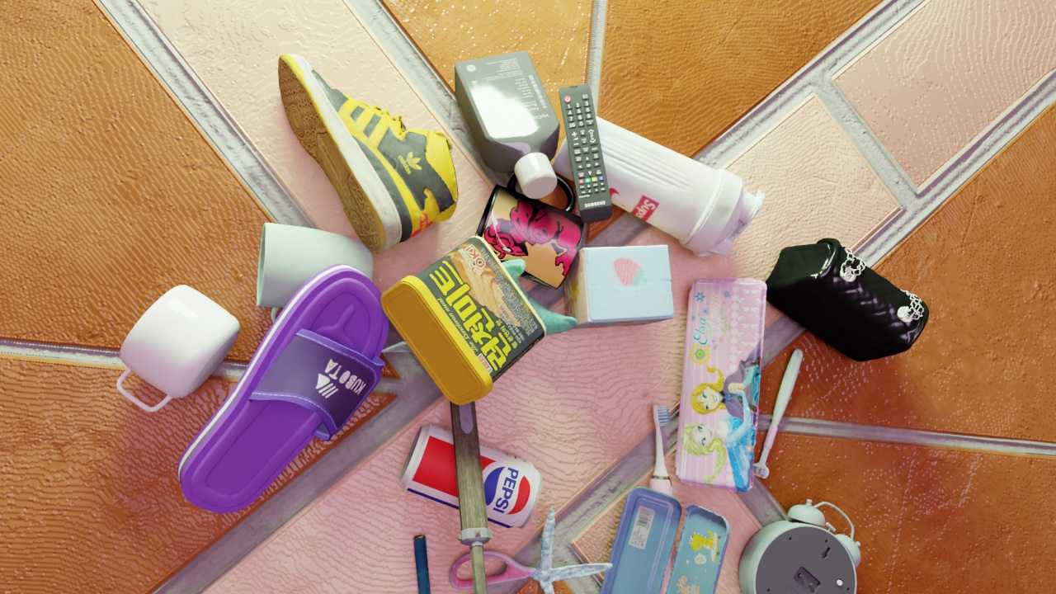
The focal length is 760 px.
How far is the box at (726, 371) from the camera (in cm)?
85.0
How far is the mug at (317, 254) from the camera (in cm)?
75.7
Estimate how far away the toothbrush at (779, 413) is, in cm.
87.0
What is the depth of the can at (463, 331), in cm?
73.3
